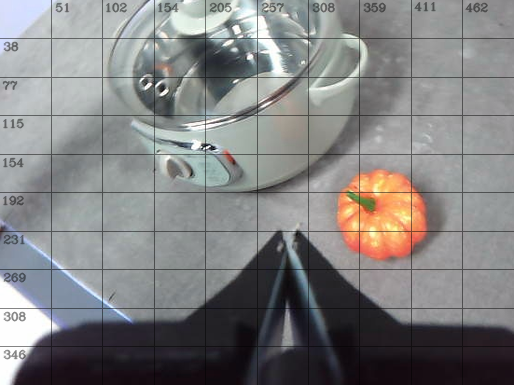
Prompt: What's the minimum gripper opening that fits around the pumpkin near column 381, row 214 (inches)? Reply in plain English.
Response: Something like 3.1 inches.

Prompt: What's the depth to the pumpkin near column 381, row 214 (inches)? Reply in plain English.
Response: 14.4 inches from the camera.

